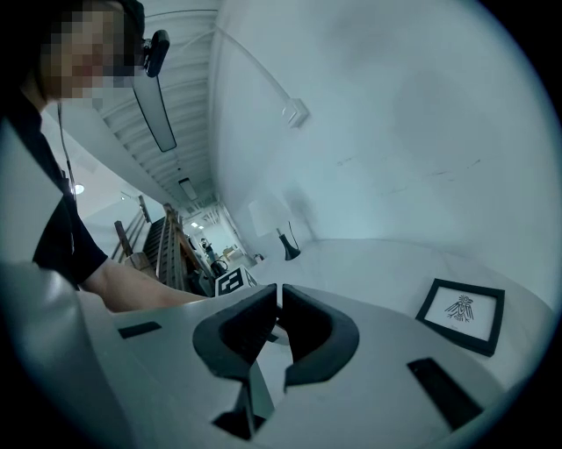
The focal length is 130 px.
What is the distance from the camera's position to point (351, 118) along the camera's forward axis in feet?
1.030

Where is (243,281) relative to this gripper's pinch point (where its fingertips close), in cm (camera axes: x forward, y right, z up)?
(9.8, -5.4, -4.7)

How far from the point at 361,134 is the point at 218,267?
4.256 m

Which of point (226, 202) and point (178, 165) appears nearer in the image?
point (178, 165)

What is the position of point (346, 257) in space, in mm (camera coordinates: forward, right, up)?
(456, 246, -136)

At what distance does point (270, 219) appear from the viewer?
0.617 meters

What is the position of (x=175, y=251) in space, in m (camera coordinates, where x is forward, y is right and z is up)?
(1.949, -1.870, -0.533)

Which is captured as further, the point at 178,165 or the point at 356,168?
the point at 178,165

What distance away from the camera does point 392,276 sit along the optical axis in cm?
25.9

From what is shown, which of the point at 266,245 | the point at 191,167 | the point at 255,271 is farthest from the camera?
the point at 191,167

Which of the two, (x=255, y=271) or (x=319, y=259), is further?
(x=255, y=271)

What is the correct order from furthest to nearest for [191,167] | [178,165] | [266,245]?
[191,167]
[178,165]
[266,245]

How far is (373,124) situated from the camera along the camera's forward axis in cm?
27.5

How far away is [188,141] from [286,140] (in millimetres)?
1966

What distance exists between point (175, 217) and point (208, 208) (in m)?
1.391

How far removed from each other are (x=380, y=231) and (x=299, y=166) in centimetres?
45.1

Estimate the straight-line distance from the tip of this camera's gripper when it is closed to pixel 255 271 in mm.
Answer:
741

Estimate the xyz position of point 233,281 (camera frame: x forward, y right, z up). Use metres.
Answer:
(0.212, -0.083, -0.105)

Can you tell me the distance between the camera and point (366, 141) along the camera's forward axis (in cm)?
32.0

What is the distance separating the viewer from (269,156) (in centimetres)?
75.5

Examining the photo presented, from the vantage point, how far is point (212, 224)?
4.066m

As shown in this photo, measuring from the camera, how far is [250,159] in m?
0.965

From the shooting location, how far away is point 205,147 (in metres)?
1.995

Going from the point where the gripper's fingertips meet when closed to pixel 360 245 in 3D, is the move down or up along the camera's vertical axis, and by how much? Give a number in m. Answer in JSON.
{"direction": "down", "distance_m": 0.044}

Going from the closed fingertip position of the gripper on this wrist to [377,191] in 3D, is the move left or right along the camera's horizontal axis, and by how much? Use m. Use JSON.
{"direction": "right", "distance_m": 0.322}

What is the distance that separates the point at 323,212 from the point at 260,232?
327 millimetres

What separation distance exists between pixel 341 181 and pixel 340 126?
0.198 metres
